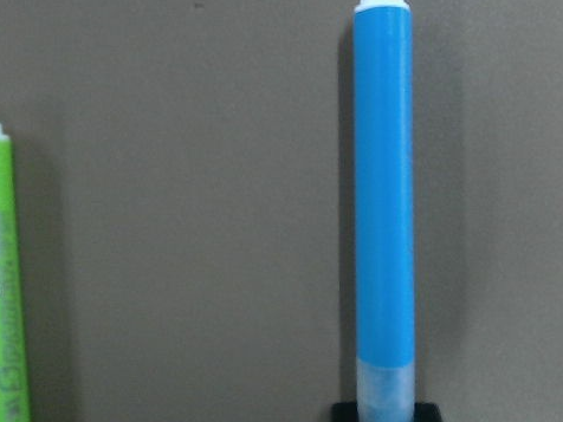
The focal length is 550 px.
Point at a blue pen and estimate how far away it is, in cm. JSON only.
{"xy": [386, 197], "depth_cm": 13.2}
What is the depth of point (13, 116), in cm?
15.2
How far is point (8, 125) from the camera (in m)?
0.152
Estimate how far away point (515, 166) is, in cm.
15.8
